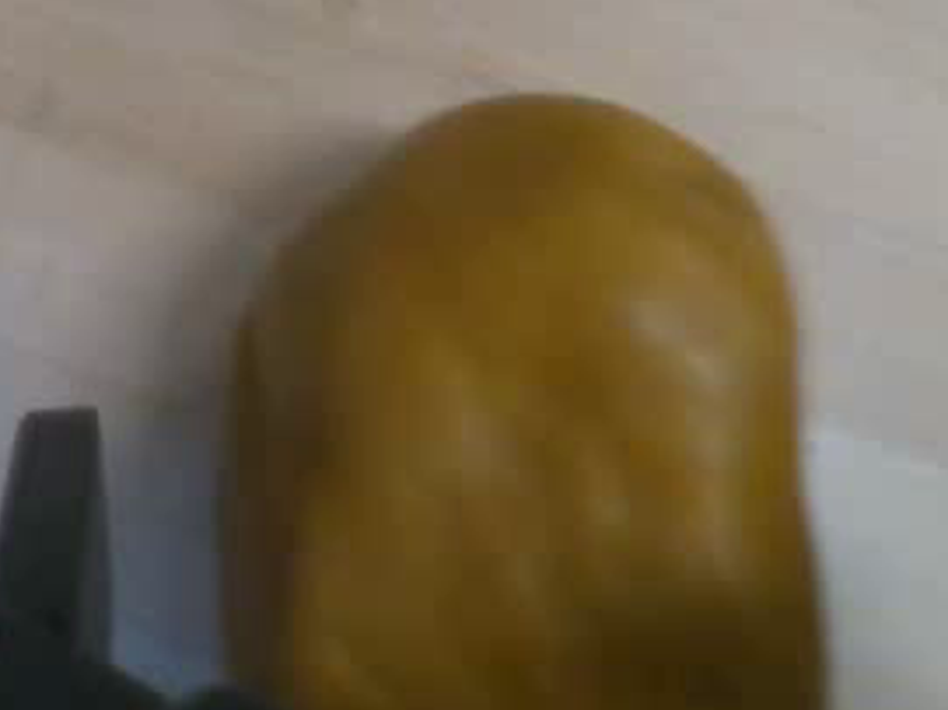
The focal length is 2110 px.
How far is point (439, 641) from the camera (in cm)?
18.1
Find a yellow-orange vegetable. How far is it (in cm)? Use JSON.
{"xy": [529, 435], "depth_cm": 18.5}
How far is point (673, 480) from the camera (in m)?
0.184
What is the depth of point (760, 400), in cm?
19.0
